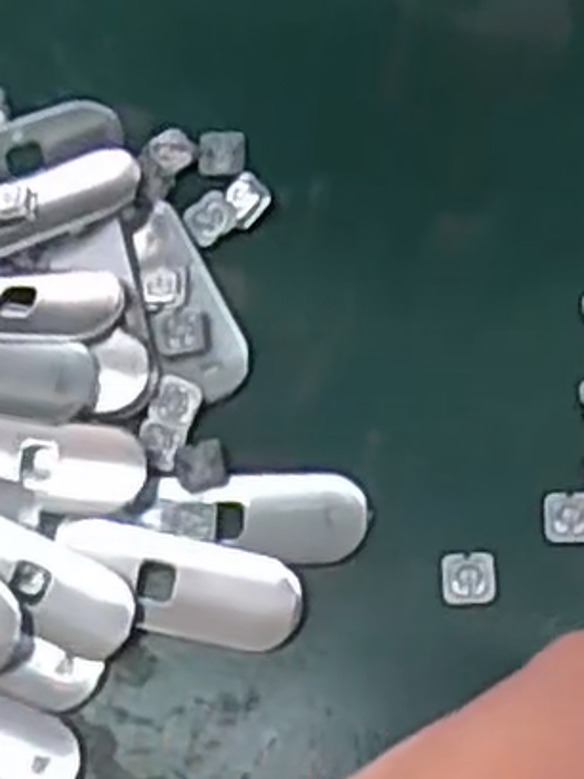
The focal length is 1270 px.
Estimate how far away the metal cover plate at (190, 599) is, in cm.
25.1
